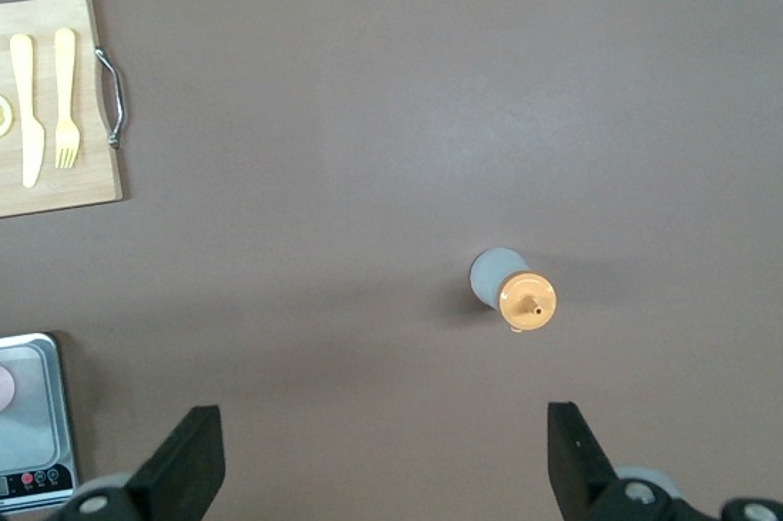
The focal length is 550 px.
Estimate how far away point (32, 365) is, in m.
0.615
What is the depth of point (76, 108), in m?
0.631
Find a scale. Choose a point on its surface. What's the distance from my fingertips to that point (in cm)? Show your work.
Where the fingertips would meet: at (387, 410), depth ≈ 16.4 cm
Scale: at (19, 457), depth ≈ 61.7 cm
Ahead = object depth − fingertip depth = 61.7 − 16.4 = 45.3 cm
Right of the fingertips ≈ -44.6 cm
Down from the fingertips ≈ 22.0 cm
Total distance = √(ahead² + right² + down²) = √(45.3² + (-44.6)² + 22.0²) = 67.3 cm
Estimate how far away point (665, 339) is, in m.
0.670
